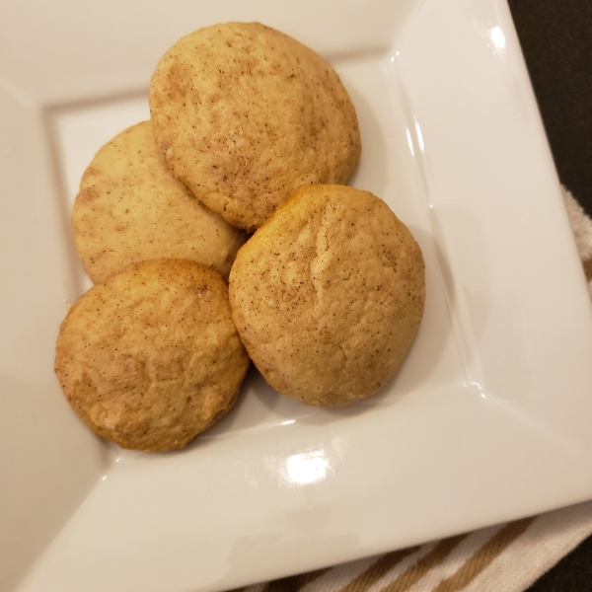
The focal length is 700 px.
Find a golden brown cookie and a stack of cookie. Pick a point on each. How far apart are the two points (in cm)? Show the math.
Golden brown cookie: pixel (328, 294), depth ≈ 22.1 cm
Stack of cookie: pixel (194, 233), depth ≈ 24.0 cm
Offset across the image ≈ 5.0 cm
Depth offset = 24.0 − 22.1 = 1.9 cm
Total distance = √(offset across the image² + depth offset²) = √(5.0² + 1.9²) = 5.3 cm
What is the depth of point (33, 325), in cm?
24.0
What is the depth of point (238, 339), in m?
0.234
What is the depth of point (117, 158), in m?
0.246
